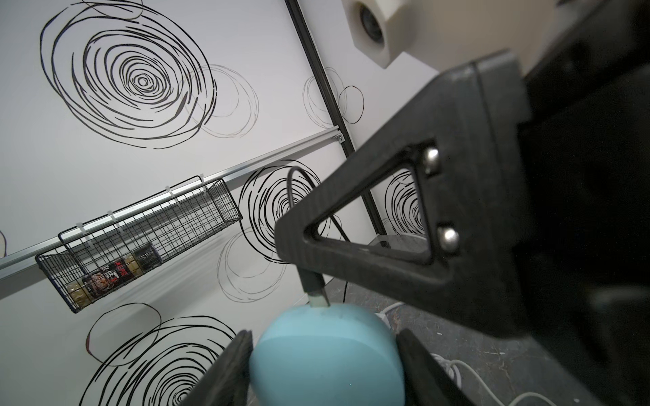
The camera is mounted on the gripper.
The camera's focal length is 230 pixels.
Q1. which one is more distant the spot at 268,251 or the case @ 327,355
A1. spot at 268,251

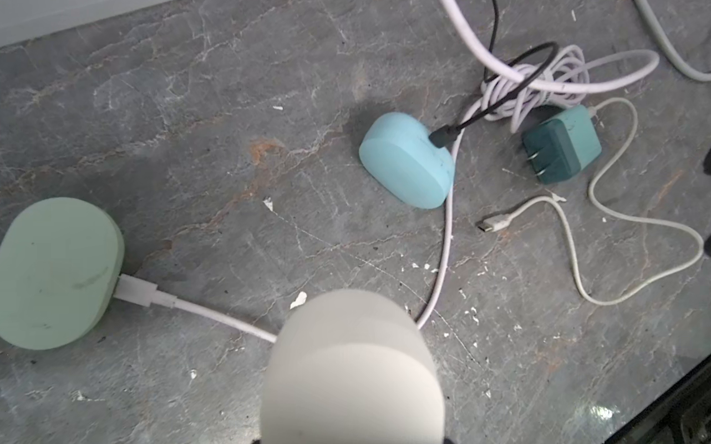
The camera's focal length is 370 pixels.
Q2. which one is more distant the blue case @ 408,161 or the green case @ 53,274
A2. blue case

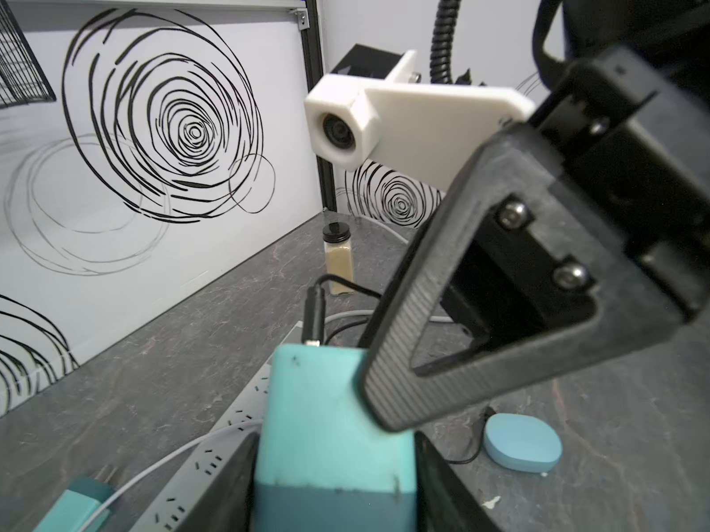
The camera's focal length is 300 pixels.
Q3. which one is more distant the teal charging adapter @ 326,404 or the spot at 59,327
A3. spot at 59,327

